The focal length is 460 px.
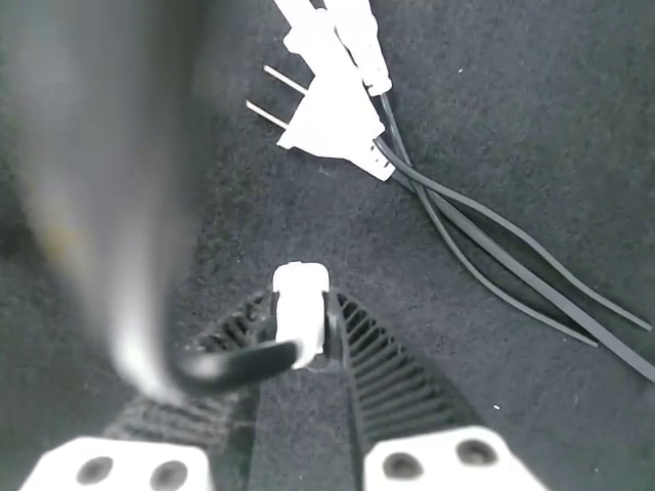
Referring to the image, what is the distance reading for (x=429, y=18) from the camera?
149 mm

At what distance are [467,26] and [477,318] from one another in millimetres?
103

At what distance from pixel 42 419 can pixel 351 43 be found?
0.625 feet

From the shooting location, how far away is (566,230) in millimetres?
168

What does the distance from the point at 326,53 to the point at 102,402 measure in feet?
0.53

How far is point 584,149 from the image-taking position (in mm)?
160

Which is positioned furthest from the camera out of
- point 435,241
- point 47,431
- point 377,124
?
point 47,431

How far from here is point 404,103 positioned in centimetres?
15.6

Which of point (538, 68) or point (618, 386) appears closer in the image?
point (538, 68)

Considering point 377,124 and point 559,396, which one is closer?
point 377,124

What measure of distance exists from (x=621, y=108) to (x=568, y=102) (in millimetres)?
18

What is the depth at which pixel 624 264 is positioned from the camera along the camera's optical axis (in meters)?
0.17

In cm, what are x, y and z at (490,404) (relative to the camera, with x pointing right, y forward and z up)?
(6.8, 18.7, -6.7)

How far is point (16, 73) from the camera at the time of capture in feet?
0.49

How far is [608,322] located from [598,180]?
0.182 ft

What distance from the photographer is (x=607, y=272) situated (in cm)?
17.2

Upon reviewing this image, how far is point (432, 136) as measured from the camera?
0.16 m

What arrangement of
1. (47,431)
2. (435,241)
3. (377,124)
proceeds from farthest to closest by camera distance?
(47,431) → (435,241) → (377,124)

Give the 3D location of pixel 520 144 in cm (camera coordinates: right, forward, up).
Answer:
(6.8, 16.0, 3.2)

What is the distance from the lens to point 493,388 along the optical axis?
18.5 cm

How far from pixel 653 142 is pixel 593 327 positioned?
69mm

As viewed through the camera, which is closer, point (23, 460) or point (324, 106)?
point (324, 106)

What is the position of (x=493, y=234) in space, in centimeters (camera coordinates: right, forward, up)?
(6.2, 16.8, 0.1)
